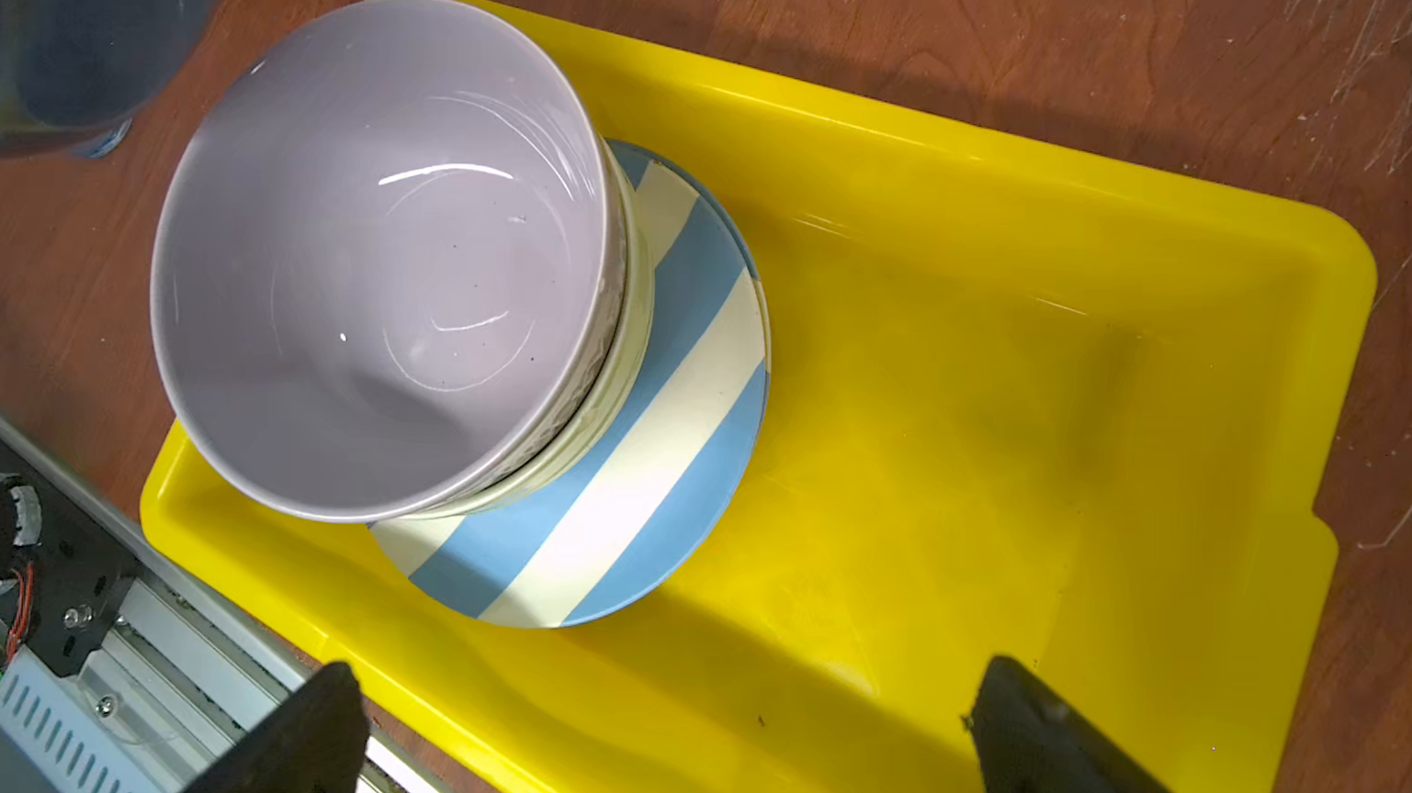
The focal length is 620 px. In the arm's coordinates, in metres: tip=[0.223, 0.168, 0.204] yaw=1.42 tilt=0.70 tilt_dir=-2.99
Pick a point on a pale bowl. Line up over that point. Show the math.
Pale bowl: pixel (631, 338)
Going straight down, the gripper lands at: (764, 547)
Gap right in the picture ≈ -0.032 m
Gap up in the picture ≈ 0.073 m
Picture right, in the arm's axes = (cos(yaw), sin(yaw)) = (cos(1.42), sin(1.42)) = (0.150, 0.989)
Picture up, in the arm's axes = (-sin(yaw), cos(yaw)) = (-0.989, 0.150)
Move = gap right × picture right + gap up × picture up = -0.032 × (0.150, 0.989) + 0.073 × (-0.989, 0.150) = (-0.077, -0.021) m
Target = tip + move = (0.223, 0.168) + (-0.077, -0.021) = (0.146, 0.147) m
Distance to move = √((-0.077)² + (-0.021)²) = 0.080 m
Already lined up (within 0.02 m)? 0.080 ≥ 0.02, so no
